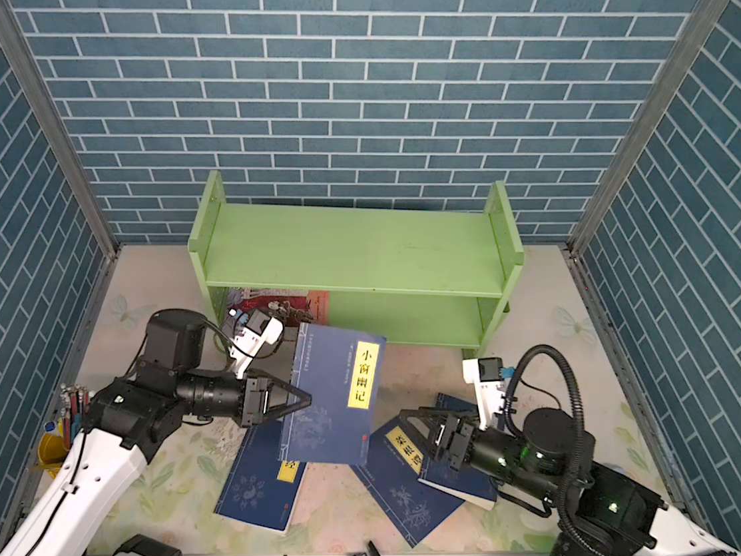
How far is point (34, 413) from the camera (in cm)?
96.7
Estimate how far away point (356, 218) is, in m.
0.908
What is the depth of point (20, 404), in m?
0.919
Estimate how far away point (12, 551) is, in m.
0.421
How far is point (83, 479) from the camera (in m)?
0.464
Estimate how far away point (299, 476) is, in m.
0.852
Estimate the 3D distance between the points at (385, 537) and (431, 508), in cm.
9.1
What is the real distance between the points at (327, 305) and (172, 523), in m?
0.466
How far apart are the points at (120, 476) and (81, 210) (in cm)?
86.1
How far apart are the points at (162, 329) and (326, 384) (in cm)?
24.5
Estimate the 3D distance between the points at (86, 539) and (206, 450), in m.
0.451
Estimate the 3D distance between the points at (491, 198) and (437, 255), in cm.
15.8
